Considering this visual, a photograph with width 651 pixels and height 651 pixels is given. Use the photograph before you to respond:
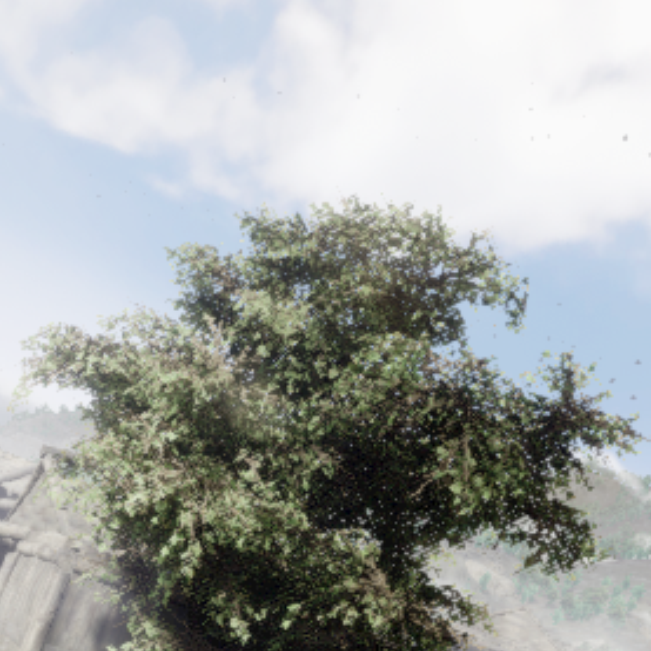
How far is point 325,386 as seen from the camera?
14793 mm

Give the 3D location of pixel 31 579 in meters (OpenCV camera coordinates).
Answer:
(-8.46, 7.29, 19.75)

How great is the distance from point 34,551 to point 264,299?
470 inches

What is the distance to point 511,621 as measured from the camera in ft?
202

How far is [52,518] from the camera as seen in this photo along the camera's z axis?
2110 centimetres

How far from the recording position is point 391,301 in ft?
46.6

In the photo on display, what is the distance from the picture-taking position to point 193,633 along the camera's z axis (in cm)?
1199

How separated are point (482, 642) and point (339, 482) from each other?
169 feet

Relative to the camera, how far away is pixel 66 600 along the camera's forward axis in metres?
18.6

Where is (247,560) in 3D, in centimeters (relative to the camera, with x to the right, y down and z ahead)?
(-113, 347, 1064)

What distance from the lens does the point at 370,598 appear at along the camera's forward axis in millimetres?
10105

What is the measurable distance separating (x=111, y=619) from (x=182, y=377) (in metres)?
11.4

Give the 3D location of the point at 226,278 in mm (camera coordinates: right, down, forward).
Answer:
(-1970, -805, 14772)

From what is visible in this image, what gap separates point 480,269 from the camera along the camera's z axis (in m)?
13.1

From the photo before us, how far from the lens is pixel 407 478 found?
45.4ft
